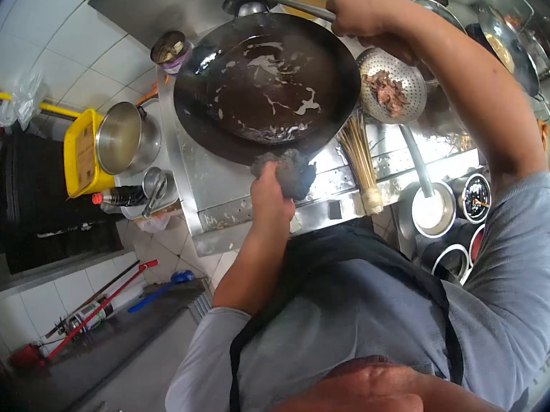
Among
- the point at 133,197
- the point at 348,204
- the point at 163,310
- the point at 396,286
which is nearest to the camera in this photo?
the point at 396,286

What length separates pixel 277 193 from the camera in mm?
366

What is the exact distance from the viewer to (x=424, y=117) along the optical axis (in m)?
0.573

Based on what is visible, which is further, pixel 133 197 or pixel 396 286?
pixel 133 197

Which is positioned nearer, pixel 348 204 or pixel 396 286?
pixel 396 286

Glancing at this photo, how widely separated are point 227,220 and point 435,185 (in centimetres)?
69.8

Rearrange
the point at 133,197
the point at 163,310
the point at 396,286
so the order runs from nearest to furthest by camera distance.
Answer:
the point at 396,286
the point at 133,197
the point at 163,310

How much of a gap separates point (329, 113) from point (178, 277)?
1.422 metres

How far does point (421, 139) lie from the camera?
1.969 ft

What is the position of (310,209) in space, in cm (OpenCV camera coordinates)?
(10.5, 1.2, 63.7)

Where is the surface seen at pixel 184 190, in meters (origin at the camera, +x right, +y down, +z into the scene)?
(-0.310, -0.052, 0.710)

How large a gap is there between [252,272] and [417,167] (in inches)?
19.60

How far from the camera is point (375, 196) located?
55.9cm

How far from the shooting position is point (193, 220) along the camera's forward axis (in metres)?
0.720

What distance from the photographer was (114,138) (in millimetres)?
705

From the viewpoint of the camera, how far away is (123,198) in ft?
2.090

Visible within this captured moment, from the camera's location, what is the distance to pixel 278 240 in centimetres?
36.3

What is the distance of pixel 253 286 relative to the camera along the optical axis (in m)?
0.341

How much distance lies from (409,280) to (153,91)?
1.350 meters

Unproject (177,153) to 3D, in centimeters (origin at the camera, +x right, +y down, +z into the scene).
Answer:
(-34.1, -18.0, 69.4)

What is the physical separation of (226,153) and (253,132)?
4.06 inches

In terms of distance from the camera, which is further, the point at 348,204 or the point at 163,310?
the point at 163,310

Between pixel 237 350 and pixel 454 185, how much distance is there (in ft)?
2.496
